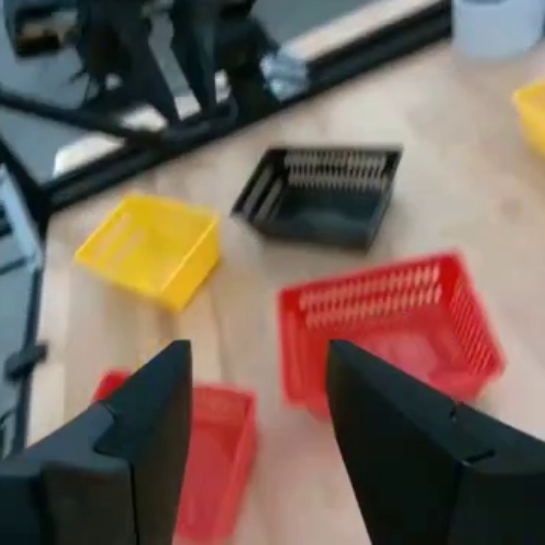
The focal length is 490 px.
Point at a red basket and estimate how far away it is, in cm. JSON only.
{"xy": [401, 309], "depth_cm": 43.1}
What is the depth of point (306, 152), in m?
0.55
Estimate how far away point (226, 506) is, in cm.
34.8
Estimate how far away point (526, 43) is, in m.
0.57
